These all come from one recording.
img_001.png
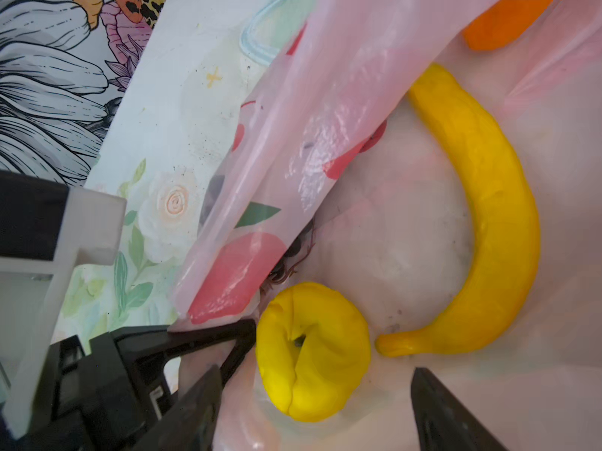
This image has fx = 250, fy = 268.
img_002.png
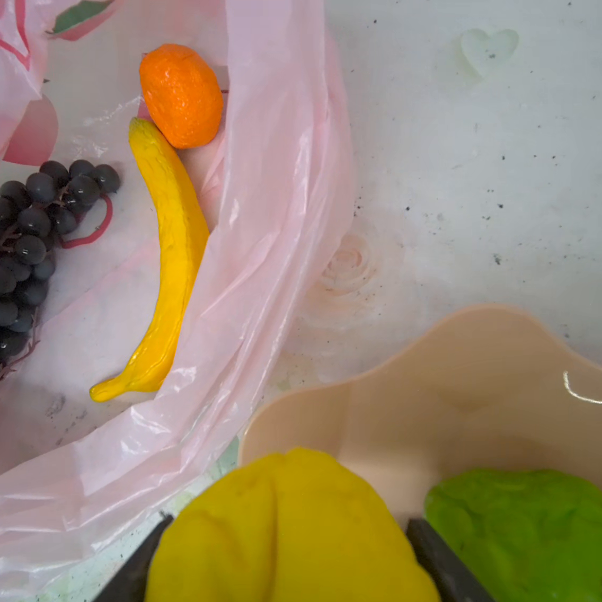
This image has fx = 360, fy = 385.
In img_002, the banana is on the left.
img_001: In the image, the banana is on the right.
